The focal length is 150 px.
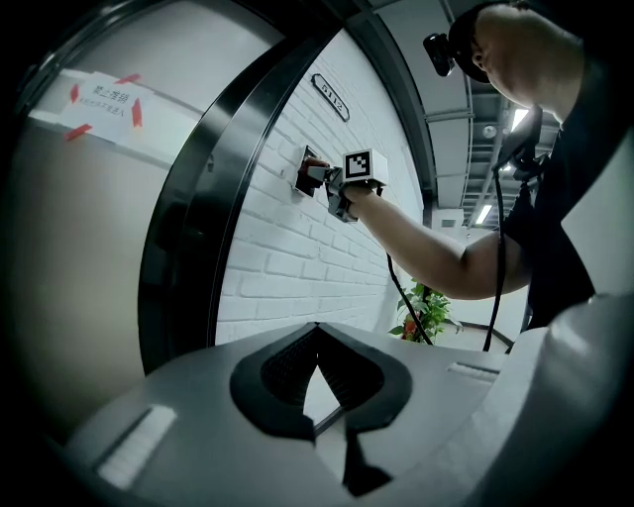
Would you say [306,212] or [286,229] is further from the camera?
[306,212]

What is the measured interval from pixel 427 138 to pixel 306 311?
9.521 ft

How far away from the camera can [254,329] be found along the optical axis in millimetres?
360

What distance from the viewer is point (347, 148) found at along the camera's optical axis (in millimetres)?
607

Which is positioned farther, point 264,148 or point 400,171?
point 400,171

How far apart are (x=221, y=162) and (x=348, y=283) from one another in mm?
659

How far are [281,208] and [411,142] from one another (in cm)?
301.6

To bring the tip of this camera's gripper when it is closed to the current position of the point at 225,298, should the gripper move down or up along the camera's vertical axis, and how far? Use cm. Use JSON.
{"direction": "down", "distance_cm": 5.4}

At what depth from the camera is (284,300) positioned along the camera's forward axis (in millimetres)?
431

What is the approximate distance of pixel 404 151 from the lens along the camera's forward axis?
1.492 metres

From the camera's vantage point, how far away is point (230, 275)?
1.014 feet

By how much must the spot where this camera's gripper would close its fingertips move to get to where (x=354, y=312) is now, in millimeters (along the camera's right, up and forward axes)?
(194, -284, 675)

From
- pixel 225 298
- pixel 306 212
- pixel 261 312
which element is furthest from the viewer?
pixel 306 212

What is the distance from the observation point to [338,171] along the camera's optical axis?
0.984 feet

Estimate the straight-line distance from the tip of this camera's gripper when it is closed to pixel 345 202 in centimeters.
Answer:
28.2

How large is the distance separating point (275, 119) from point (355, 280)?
0.733 m

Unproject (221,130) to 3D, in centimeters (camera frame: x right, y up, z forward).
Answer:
(-19.0, 24.1, 21.5)

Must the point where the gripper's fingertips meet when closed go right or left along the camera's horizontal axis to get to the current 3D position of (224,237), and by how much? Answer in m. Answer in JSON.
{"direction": "left", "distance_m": 0.187}

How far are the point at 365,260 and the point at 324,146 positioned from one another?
1.978 feet

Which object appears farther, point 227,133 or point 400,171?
point 400,171

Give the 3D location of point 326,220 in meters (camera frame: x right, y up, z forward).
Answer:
(0.032, 0.115, 0.537)

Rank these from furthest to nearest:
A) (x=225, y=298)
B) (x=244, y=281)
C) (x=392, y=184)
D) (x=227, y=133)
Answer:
(x=392, y=184) > (x=244, y=281) > (x=225, y=298) > (x=227, y=133)

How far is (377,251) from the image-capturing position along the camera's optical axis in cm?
95.4

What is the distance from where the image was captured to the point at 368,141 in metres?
0.769

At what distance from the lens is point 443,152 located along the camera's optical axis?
164.4 centimetres

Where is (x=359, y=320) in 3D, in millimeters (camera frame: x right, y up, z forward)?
(253, -419, 849)

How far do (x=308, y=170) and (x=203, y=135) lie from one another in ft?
0.840
